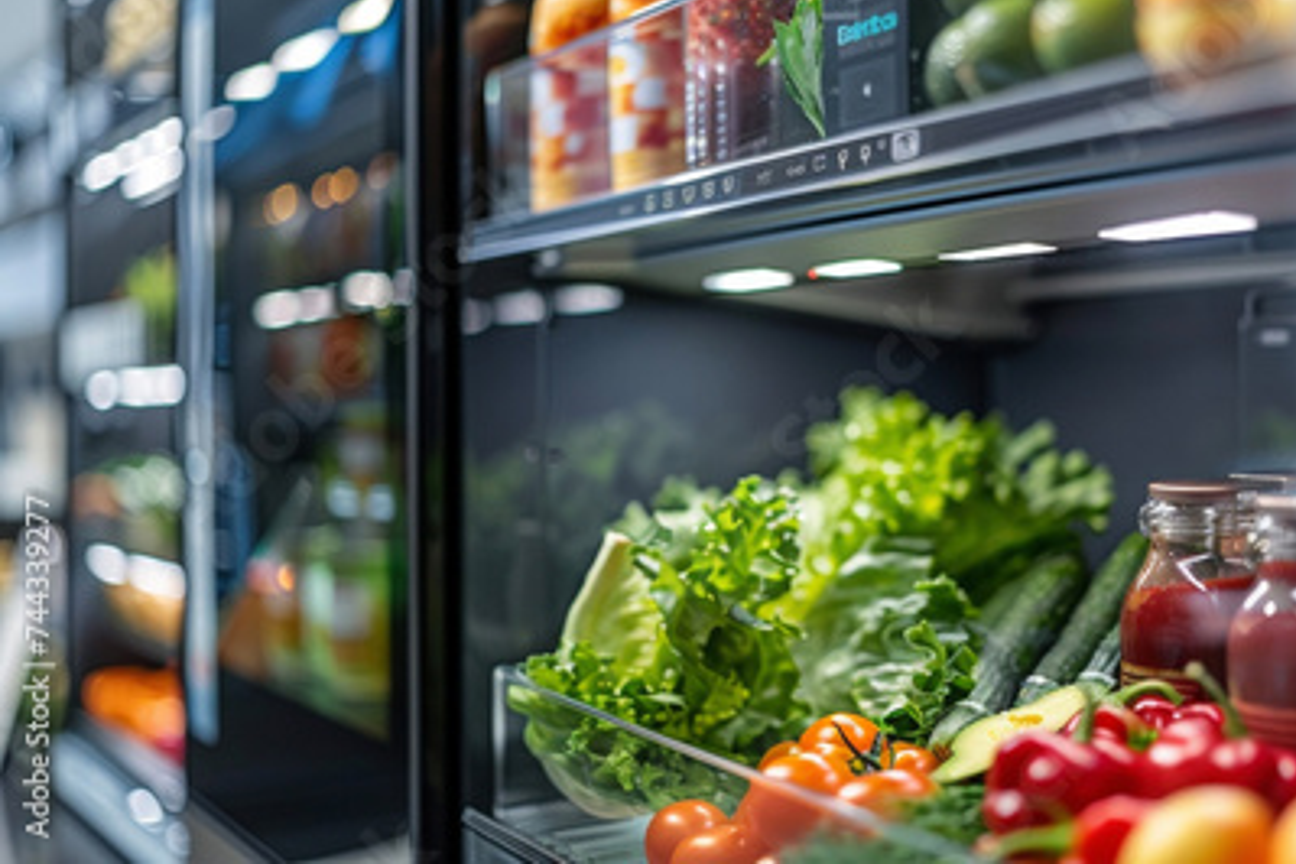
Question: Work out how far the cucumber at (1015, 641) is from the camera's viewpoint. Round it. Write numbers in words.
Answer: One hundred twenty-one centimetres.

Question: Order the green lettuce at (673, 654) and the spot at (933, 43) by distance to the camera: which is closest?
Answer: The spot at (933, 43).

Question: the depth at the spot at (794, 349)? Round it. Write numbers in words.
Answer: One hundred thirty-eight centimetres.

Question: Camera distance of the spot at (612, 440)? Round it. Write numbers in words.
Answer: One hundred thirty-eight centimetres.

